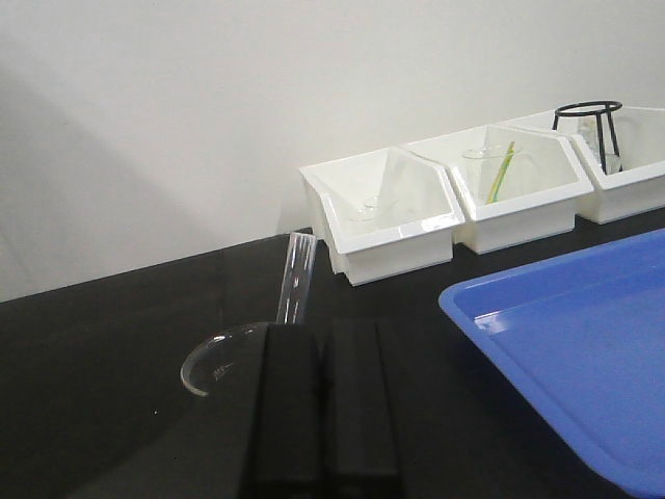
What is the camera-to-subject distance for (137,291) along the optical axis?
738mm

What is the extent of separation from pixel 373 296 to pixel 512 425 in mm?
241

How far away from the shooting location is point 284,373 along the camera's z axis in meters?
0.094

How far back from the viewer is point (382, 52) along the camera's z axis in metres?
0.807

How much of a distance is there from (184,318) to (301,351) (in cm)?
55.8

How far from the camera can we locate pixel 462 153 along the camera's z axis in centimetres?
80.3

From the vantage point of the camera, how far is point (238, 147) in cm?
81.3

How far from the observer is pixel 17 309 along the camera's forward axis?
765mm

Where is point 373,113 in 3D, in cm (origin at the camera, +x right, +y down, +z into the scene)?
(8.6, -18.8, 83.3)

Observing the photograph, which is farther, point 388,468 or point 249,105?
point 249,105

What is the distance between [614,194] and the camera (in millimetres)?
626

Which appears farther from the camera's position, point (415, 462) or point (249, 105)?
point (249, 105)

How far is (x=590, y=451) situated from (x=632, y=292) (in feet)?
0.822

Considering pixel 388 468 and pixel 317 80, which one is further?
pixel 317 80

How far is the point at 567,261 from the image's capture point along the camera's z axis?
19.76 inches

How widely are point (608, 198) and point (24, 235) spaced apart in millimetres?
826

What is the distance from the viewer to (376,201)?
2.615 ft

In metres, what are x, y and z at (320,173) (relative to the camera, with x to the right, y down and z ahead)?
(0.000, -0.086, 0.778)

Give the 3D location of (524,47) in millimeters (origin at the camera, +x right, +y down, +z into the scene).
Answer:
(334, -299, 845)

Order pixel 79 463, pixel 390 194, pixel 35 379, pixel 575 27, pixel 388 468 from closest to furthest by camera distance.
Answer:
pixel 388 468 < pixel 79 463 < pixel 35 379 < pixel 390 194 < pixel 575 27

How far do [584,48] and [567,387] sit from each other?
2.255ft

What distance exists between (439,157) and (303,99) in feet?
0.757

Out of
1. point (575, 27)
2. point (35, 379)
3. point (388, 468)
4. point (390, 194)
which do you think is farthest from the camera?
point (575, 27)
